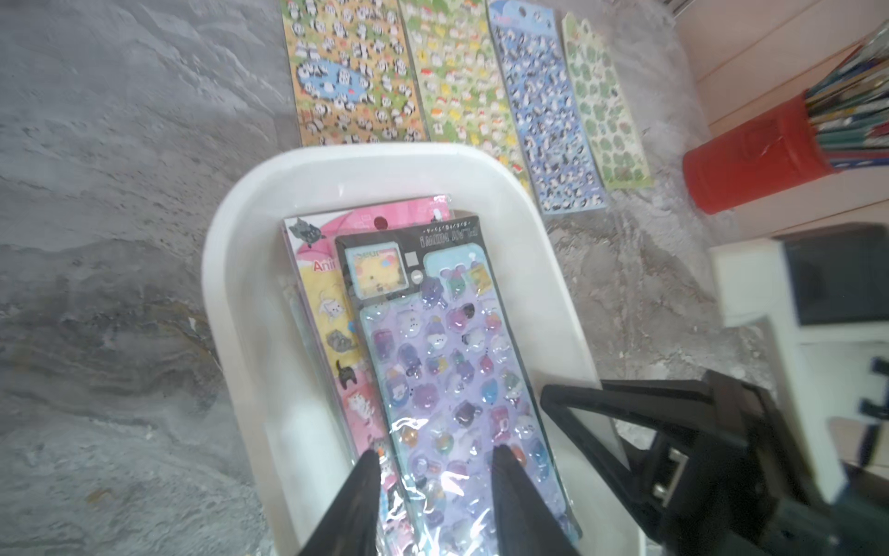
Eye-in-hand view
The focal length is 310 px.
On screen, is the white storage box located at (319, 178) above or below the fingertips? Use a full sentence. The white storage box located at (319, 178) appears above the fingertips in the picture.
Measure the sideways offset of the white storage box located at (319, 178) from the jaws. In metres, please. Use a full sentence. Seen from the wrist camera, the white storage box located at (319, 178) is offset from the fingertips by 0.053 m left.
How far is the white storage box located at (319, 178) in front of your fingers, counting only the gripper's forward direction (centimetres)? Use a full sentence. The along-axis distance from the fingertips to the white storage box located at (319, 178) works out to 8.2 cm.
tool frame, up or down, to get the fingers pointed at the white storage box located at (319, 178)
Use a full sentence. In the end effector's frame, pointing straight at the white storage box located at (319, 178) requires the gripper to move up.
